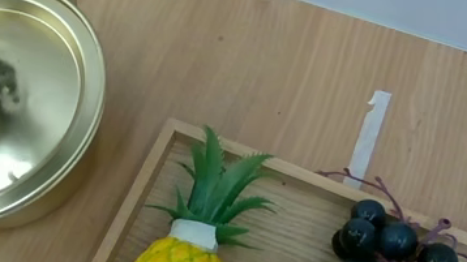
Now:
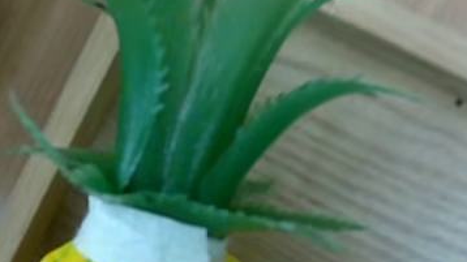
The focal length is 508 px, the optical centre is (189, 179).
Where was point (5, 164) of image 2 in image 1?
[100, 221]
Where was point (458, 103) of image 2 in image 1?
[283, 184]
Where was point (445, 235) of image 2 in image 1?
[284, 232]
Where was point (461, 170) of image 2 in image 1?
[287, 208]
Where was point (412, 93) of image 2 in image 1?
[266, 181]
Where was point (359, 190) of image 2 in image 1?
[250, 218]
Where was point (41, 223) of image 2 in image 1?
[123, 235]
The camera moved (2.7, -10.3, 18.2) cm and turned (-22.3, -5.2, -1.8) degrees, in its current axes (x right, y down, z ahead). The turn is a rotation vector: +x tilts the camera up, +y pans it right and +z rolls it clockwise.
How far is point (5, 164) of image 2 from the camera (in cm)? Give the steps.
In image 1: (100, 221)
Lens distortion: small
With the camera's turn undone = (100, 221) rotated by (22.3, 5.2, 1.8) degrees = (146, 16)
Parallax in y = 16 - 164 = -148 px
Pixels from centre = 16 - 179 = -163 px
Depth = (focal length * move down - pixels from centre * move ahead) / parallax = (508 * (-10.3) - (-163) * 18.2) / (-148) = (-5232.4 - (-2966.6)) / (-148) = -2265.8 / (-148) = 15.3 cm
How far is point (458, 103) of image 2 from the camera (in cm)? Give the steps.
In image 1: (283, 184)
Lens distortion: small
With the camera's turn undone = (283, 184) rotated by (22.3, 5.2, 1.8) degrees = (344, -22)
Parallax in y = -22 - 103 = -125 px
Pixels from centre = -22 - 179 = -201 px
Depth = (focal length * move down - pixels from centre * move ahead) / parallax = (508 * (-10.3) - (-201) * 18.2) / (-125) = (-5232.4 - (-3658.2)) / (-125) = -1574.2 / (-125) = 12.6 cm
